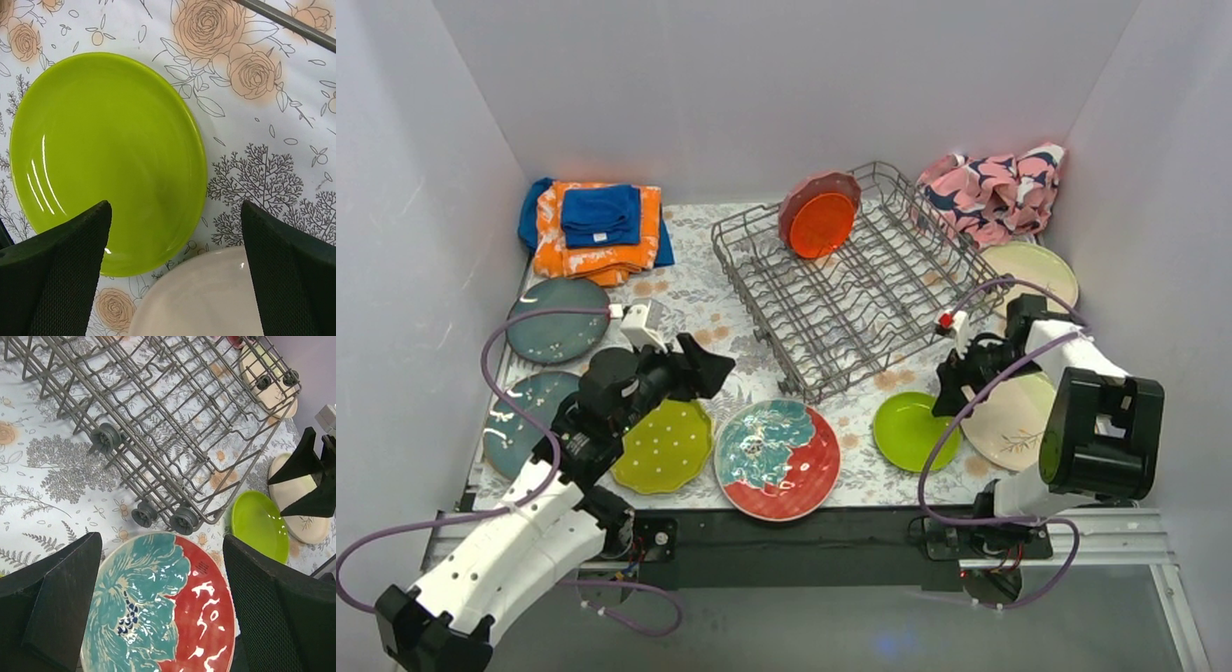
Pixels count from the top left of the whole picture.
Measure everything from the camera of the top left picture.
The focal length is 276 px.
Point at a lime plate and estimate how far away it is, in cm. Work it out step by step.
Location: (108, 160)
Endpoints: (20, 103), (199, 219)
Apparent size = sqrt((199 - 20)^2 + (219 - 103)^2) = 213 px
True size: about 14.8 cm
Distance from the camera = focal length * true size / apparent size = 276 * 14.8 / 213 = 19.2 cm
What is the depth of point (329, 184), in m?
0.158
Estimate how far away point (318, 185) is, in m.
0.160
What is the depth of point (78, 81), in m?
0.183
